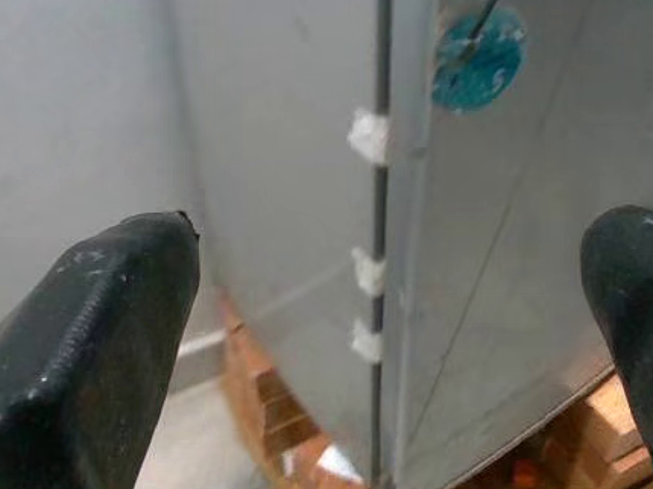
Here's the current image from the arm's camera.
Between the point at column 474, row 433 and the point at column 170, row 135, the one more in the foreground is the point at column 474, row 433.
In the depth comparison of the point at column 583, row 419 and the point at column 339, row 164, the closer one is the point at column 339, row 164.
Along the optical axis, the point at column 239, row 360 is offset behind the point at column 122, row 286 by eighty-six centimetres.
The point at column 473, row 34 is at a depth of thirty-eight centimetres.
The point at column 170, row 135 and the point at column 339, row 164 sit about forty-seven centimetres from each other.
